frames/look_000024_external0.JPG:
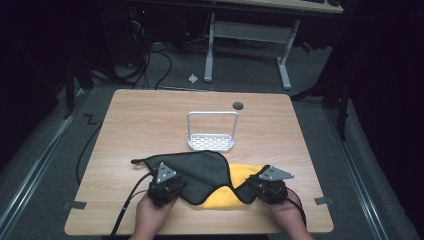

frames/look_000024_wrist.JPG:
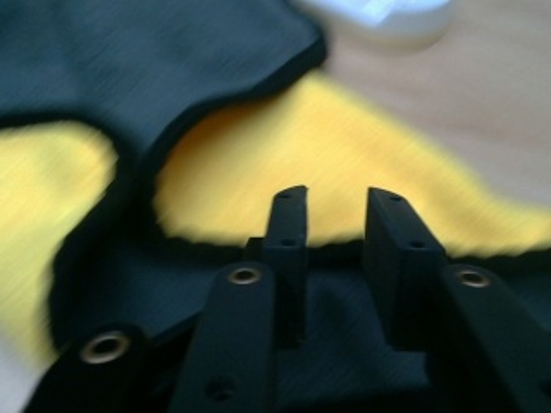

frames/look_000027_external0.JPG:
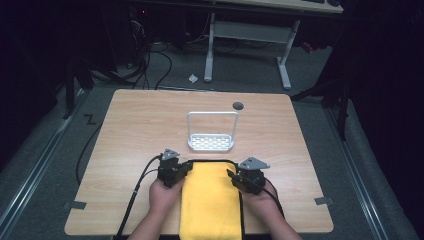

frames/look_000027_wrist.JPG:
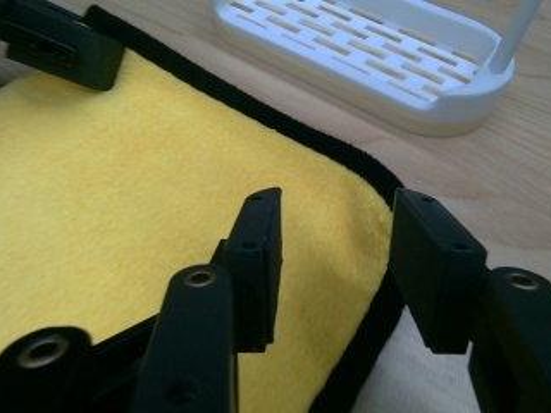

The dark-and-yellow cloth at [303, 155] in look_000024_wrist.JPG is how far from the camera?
Relative to the camera, the dark-and-yellow cloth at [303, 155] in look_000024_wrist.JPG sits at a depth of 14.2 cm.
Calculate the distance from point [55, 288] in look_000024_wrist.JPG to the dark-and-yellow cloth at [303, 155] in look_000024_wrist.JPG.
Point [55, 288] in look_000024_wrist.JPG and the dark-and-yellow cloth at [303, 155] in look_000024_wrist.JPG are 8.9 cm apart.
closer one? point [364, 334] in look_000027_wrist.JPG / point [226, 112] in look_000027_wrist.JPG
Out of point [364, 334] in look_000027_wrist.JPG and point [226, 112] in look_000027_wrist.JPG, closest to the camera is point [364, 334] in look_000027_wrist.JPG.
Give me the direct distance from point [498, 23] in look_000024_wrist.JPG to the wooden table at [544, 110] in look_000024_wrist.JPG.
Taking depth into account, point [498, 23] in look_000024_wrist.JPG and the wooden table at [544, 110] in look_000024_wrist.JPG are 7.3 cm apart.
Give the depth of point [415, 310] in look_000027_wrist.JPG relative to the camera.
The camera sees point [415, 310] in look_000027_wrist.JPG at a depth of 8.1 cm.
